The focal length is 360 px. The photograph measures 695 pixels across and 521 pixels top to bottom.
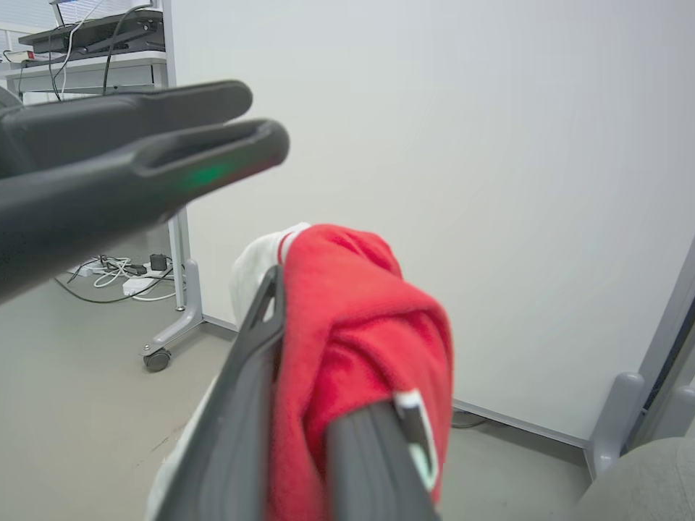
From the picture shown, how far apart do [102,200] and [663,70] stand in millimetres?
665

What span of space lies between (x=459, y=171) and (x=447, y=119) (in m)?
0.087

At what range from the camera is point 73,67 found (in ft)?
3.009

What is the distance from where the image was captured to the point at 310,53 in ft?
2.075

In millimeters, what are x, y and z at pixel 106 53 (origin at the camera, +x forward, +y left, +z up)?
(927, 697, 607)

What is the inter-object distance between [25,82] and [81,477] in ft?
4.235

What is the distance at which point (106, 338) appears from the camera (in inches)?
37.01

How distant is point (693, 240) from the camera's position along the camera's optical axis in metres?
0.536

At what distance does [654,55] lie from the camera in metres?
0.484

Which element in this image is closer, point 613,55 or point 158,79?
point 613,55

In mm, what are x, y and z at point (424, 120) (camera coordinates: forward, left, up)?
(606, -126, 233)

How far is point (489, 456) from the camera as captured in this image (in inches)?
28.70

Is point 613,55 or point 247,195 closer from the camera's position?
point 613,55

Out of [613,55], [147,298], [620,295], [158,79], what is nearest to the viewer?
[613,55]

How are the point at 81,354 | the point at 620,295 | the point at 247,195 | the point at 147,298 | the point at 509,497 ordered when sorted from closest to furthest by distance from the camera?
the point at 620,295, the point at 509,497, the point at 247,195, the point at 81,354, the point at 147,298

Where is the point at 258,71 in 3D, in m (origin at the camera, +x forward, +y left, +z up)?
(0.680, 0.177, 0.375)

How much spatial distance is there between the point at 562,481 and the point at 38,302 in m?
1.533

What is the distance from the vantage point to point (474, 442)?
2.484ft

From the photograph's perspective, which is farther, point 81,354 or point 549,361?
point 81,354

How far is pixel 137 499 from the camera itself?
1.813 feet

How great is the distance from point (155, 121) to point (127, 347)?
1.035 meters

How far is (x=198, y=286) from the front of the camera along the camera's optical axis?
933mm

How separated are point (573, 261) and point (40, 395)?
1.118 m
